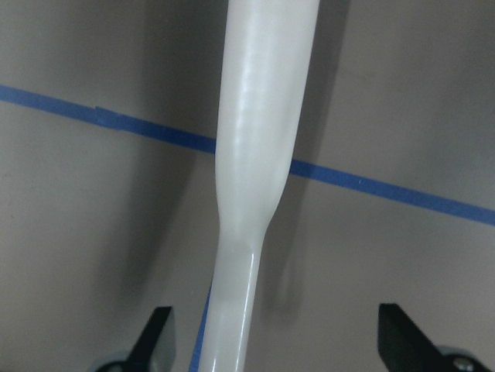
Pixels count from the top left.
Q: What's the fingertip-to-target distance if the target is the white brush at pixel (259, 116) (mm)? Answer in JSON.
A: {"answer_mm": 90}
